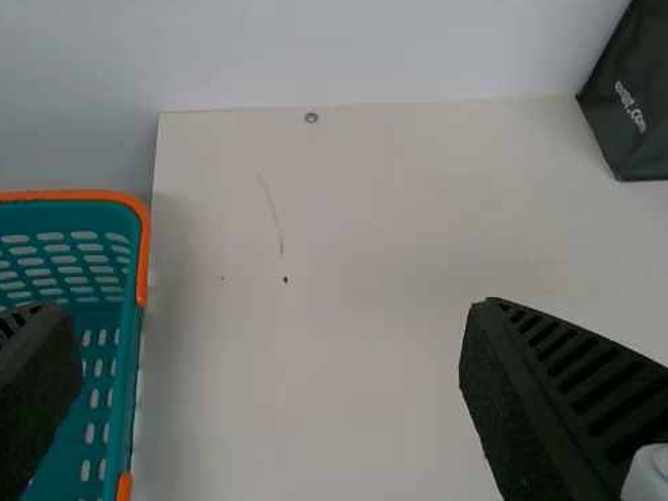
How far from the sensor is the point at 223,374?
43.5cm

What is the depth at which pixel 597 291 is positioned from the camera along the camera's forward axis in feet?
1.643

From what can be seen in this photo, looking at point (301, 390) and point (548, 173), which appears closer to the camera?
point (301, 390)

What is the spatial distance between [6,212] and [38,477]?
266 mm

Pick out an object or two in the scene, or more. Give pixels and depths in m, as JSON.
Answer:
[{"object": "basket", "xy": [118, 397], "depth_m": 0.354}]

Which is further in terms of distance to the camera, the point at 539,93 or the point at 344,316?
the point at 539,93

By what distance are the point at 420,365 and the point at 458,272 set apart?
103 millimetres

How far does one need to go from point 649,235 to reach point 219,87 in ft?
1.553

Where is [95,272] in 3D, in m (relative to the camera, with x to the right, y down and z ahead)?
(-0.256, 0.023, 0.550)

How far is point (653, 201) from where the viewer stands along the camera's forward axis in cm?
56.4

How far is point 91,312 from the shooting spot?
1.979 ft

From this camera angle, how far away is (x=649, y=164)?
0.560 metres

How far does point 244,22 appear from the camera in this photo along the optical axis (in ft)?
1.711

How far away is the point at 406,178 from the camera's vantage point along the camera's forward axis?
0.561 m

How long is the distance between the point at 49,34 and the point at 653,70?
58.9 cm

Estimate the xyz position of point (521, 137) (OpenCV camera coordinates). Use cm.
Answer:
(21.0, -12.7, 60.4)

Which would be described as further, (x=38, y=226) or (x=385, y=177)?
(x=385, y=177)

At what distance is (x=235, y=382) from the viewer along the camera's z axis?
431 mm
